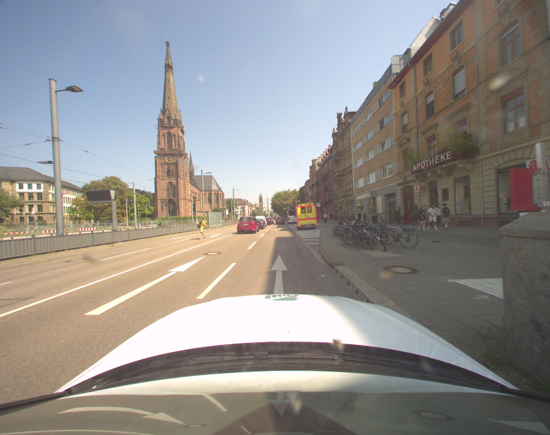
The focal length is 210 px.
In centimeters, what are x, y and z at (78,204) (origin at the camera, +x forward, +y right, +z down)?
(6759, -6592, -382)

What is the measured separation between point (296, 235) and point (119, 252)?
11370mm

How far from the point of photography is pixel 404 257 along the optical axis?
6.45 meters

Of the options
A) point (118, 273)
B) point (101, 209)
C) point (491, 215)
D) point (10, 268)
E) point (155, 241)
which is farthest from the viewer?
point (101, 209)

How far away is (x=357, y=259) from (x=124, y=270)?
7120 mm

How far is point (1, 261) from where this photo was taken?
825 centimetres

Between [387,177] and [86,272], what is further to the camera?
[387,177]

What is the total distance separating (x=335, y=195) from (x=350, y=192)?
10.1 meters

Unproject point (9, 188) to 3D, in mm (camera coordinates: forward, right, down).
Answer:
(75249, -98402, -9975)

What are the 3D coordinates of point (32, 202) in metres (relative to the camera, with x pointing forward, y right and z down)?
(78.95, -94.59, -5.37)

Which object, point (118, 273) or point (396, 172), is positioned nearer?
point (118, 273)

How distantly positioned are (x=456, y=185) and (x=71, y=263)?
75.9ft

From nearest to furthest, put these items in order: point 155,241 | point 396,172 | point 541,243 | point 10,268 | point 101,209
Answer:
point 541,243 < point 10,268 < point 155,241 < point 396,172 < point 101,209

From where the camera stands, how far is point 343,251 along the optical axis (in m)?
7.88

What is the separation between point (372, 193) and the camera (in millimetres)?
29094

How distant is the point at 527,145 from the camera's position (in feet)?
35.2

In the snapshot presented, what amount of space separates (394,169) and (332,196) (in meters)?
28.8

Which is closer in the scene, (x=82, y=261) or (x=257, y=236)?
(x=82, y=261)

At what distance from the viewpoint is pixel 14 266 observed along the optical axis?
8.17m

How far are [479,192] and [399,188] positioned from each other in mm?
8822

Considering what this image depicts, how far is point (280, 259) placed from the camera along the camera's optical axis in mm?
7350

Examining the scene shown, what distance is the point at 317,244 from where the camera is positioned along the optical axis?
10954mm

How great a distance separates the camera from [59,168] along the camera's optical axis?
10.6 m
